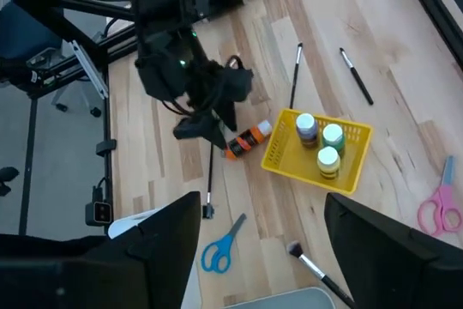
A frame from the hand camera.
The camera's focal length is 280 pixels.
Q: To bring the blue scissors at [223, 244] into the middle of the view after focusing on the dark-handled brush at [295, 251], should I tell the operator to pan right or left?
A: Left
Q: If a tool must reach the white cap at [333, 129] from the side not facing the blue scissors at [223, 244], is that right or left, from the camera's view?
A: Right
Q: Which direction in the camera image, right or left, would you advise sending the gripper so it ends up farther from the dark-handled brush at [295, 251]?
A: Left
